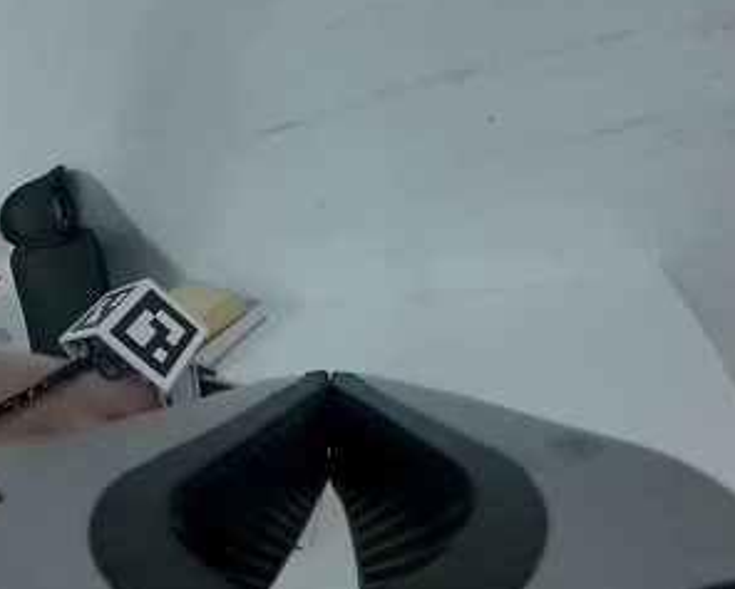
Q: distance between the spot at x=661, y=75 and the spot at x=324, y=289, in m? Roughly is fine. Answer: 0.57 metres.
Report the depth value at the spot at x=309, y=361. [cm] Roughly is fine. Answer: 55 centimetres.
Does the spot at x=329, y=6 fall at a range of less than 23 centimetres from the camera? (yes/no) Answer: No.
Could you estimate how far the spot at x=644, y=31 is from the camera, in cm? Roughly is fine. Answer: 31 centimetres.
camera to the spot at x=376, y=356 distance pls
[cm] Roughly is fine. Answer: 52 centimetres.
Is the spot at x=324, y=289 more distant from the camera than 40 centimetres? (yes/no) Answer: Yes.
